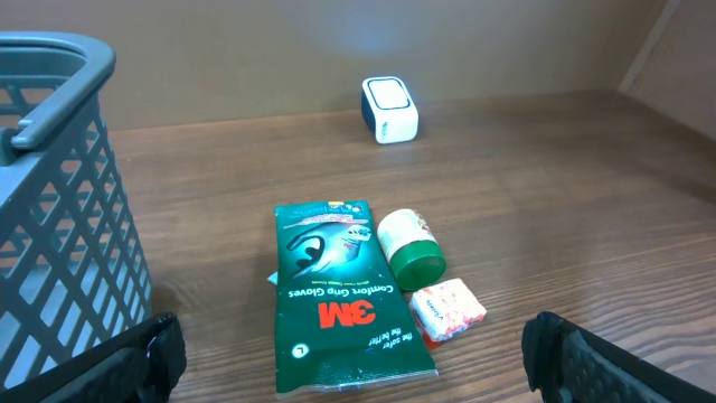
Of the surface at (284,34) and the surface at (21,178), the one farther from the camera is the surface at (284,34).
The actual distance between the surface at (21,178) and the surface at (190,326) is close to 28 cm.
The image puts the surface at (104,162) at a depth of 28 cm.
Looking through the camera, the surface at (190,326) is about 40 cm away.
